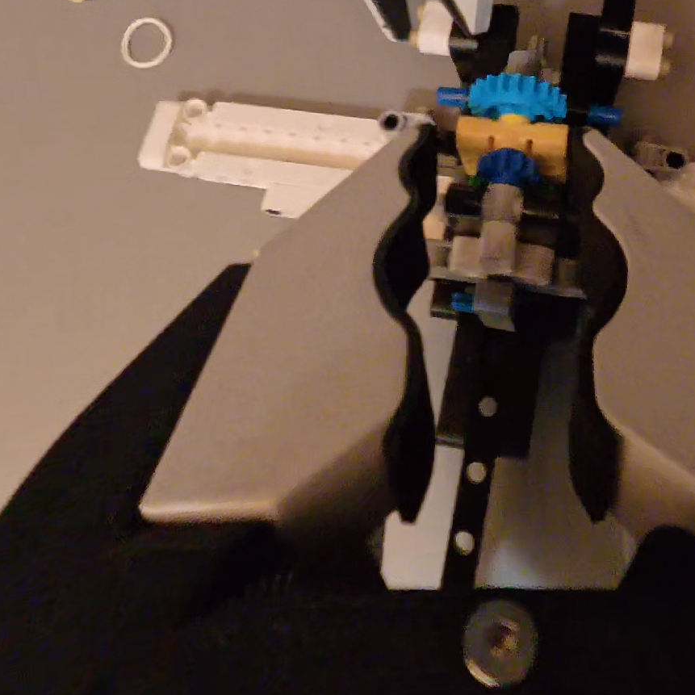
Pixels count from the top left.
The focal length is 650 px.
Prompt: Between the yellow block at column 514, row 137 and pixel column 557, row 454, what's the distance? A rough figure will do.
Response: 4 in

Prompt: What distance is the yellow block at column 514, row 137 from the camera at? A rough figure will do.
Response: 5 in

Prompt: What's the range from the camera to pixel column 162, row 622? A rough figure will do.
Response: 3 in

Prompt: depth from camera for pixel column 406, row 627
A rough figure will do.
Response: 2 in

